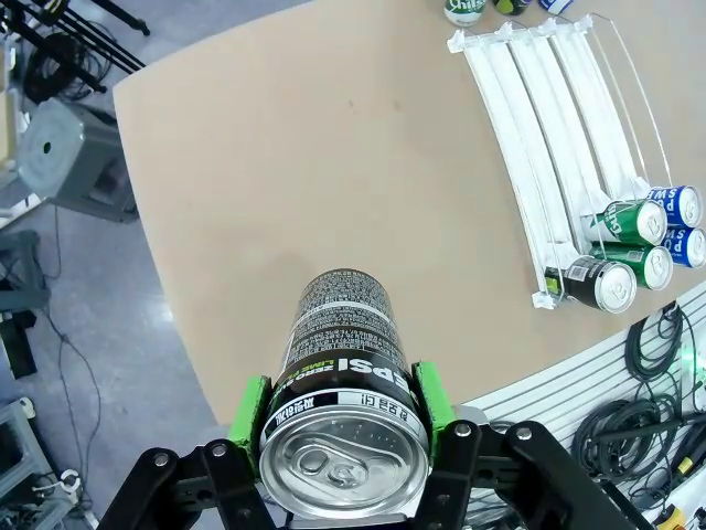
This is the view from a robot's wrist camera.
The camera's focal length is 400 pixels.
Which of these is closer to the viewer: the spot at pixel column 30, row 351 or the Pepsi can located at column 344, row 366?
The Pepsi can located at column 344, row 366

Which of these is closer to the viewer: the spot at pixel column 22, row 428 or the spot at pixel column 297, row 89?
The spot at pixel column 297, row 89

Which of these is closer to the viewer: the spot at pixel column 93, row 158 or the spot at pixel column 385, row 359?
The spot at pixel column 385, row 359

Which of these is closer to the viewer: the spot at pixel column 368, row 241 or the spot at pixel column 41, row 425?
The spot at pixel column 368, row 241

